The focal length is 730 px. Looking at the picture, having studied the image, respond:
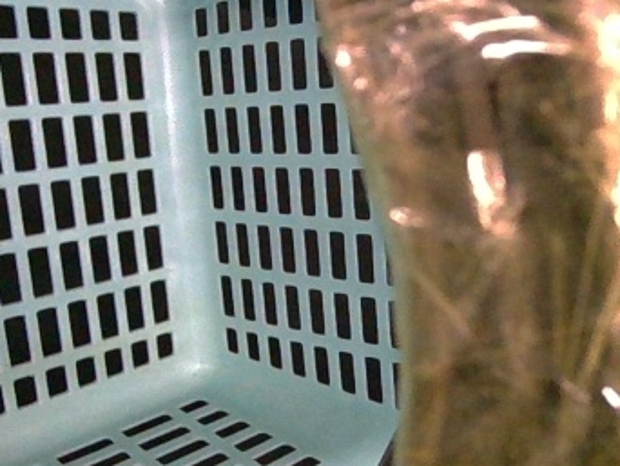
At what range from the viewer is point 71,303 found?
334 mm

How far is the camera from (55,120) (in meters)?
0.322

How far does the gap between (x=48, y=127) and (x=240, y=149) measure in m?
0.081

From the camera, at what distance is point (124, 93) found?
34.0 centimetres

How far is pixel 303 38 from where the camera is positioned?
29.7cm

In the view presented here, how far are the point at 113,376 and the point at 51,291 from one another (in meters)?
0.050

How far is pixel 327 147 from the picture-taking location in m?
0.299

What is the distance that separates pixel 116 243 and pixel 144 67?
3.23 inches

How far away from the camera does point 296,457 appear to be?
0.298 m

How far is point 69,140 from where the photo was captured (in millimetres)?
327

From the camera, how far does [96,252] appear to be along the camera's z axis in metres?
0.340

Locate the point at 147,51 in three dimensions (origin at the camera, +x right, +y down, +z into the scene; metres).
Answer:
(-0.074, -0.084, 0.343)

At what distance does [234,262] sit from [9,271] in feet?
0.314

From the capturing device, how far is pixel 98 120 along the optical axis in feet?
1.098

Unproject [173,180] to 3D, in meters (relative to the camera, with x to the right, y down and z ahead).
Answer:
(-0.064, -0.025, 0.356)

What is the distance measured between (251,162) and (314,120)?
0.045 m

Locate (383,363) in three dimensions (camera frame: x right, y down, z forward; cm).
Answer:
(3.1, 5.4, 30.1)

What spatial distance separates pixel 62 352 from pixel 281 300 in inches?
3.89
